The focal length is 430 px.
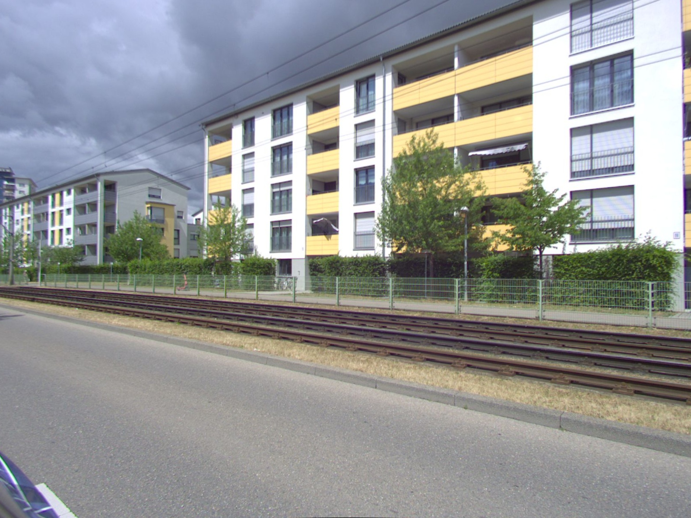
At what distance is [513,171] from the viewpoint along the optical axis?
20553mm

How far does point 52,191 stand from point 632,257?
75465mm

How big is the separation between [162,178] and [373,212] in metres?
46.0

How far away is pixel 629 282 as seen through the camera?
14.8 metres

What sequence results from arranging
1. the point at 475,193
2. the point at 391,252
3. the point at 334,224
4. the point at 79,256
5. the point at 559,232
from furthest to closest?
the point at 79,256 → the point at 334,224 → the point at 391,252 → the point at 475,193 → the point at 559,232

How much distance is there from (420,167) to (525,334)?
12.5 metres

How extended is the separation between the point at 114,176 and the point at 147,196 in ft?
15.9

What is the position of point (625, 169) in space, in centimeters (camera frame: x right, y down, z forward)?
(1156, -358, 1768)

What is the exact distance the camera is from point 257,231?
33.0 meters

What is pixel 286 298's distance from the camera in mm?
20675

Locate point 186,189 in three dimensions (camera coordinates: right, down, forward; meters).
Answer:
(-23.77, -10.12, 64.78)

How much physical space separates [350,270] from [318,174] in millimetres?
9258

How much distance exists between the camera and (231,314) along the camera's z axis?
44.6ft

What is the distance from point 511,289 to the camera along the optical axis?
57.6ft

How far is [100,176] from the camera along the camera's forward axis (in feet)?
182

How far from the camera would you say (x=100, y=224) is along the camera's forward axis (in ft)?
181

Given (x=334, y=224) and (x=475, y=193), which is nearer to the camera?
(x=475, y=193)

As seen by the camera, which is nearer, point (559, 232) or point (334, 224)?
point (559, 232)

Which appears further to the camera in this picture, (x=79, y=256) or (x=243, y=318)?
(x=79, y=256)

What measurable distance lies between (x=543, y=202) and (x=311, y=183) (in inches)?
683

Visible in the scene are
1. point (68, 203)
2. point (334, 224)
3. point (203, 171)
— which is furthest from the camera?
point (68, 203)

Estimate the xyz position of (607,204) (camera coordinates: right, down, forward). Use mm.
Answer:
(11064, -2227, 18089)

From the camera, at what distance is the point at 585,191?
733 inches
